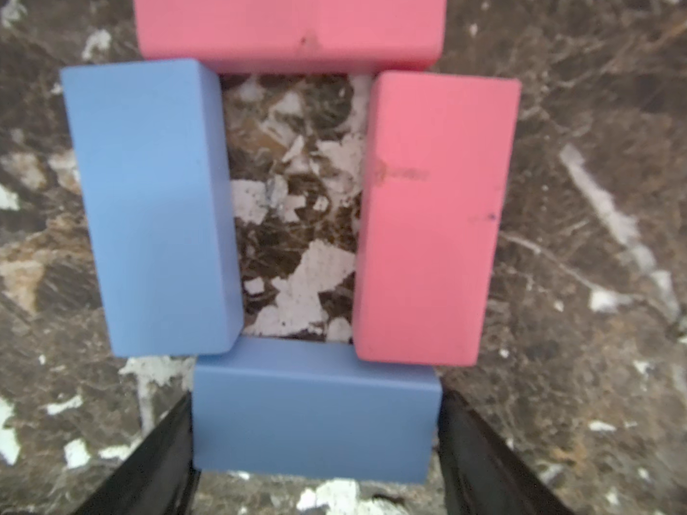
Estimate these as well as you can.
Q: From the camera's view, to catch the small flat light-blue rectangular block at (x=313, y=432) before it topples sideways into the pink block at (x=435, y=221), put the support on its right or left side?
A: Right
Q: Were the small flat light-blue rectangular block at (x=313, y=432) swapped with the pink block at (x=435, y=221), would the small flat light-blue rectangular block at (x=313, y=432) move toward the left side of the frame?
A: No
